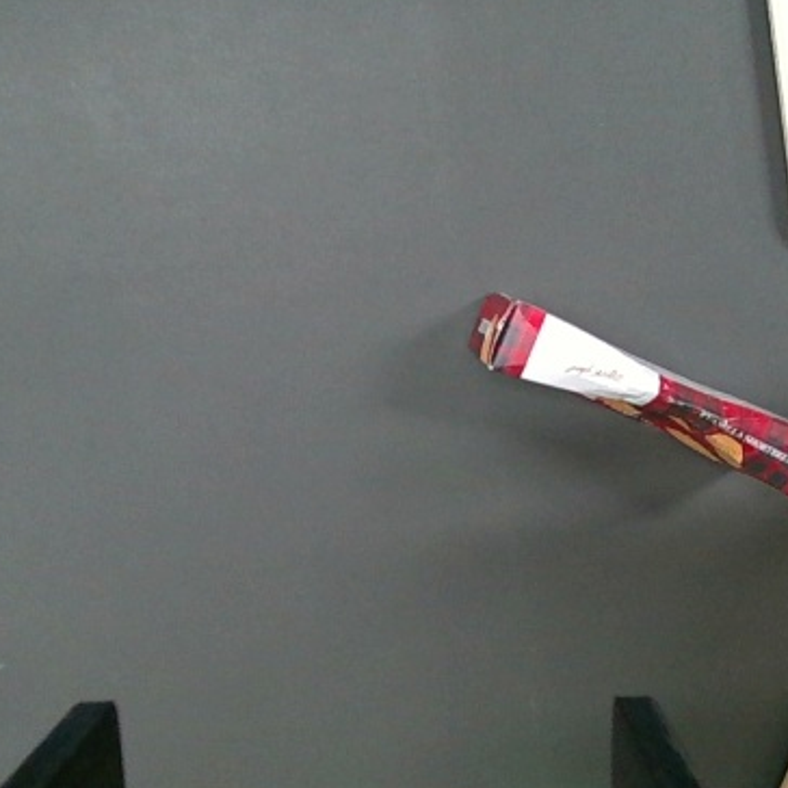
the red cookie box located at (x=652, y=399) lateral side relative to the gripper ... right
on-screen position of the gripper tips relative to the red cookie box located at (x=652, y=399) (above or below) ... below
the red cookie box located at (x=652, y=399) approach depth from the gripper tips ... 32cm
